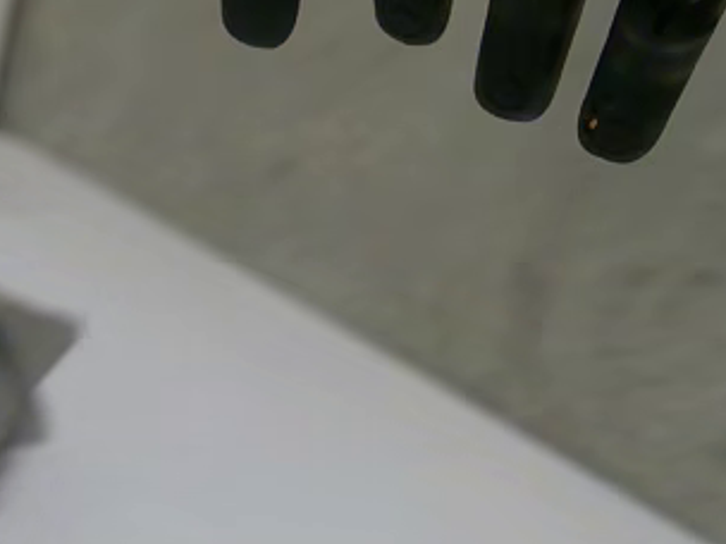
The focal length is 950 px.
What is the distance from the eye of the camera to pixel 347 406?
0.693 meters

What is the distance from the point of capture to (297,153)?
82.8 centimetres

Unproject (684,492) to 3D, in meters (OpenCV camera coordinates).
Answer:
(0.231, 0.161, 0.706)

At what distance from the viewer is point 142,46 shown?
893mm

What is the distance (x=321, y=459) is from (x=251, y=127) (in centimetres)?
34.9

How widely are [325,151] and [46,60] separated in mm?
343

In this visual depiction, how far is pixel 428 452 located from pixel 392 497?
0.078 meters

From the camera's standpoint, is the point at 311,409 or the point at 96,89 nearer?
the point at 311,409

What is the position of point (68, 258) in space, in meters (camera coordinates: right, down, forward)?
(-0.240, -0.012, 0.749)

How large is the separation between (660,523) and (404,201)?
1.024ft

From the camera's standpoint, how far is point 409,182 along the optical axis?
781mm

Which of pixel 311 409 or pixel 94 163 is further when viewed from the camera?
pixel 94 163

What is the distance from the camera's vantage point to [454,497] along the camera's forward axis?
0.630 m

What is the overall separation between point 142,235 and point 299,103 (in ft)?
0.614

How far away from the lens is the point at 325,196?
81.8 centimetres

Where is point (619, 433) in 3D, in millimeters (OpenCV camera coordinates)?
(189, 121, 723)

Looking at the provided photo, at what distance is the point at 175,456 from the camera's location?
0.549 m

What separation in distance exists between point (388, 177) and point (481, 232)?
91 millimetres

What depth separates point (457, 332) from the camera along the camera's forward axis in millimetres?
775

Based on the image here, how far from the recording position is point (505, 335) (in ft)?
2.482
